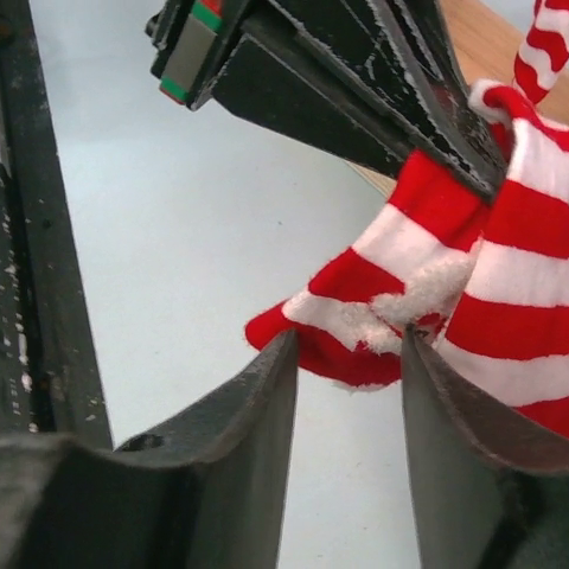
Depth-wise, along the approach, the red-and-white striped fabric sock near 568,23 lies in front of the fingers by 20.9 cm.
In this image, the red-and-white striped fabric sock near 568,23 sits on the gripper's right.
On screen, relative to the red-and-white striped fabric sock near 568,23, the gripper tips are lower.
